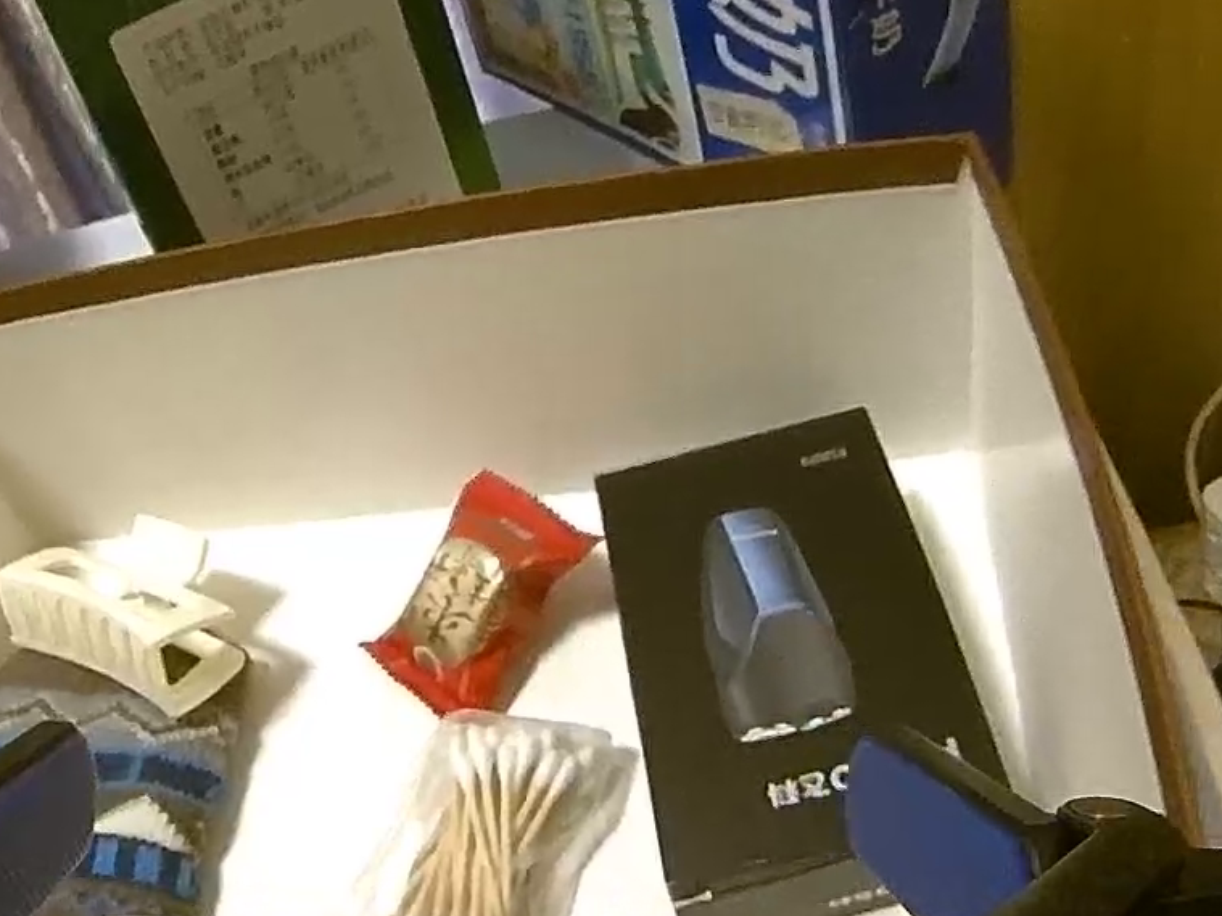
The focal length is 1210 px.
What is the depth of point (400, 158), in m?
0.42
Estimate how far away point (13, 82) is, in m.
1.34
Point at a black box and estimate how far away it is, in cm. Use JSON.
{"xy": [783, 615], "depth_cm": 28.1}
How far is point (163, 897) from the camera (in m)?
0.30
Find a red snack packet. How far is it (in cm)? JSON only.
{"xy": [453, 644], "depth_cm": 33.4}
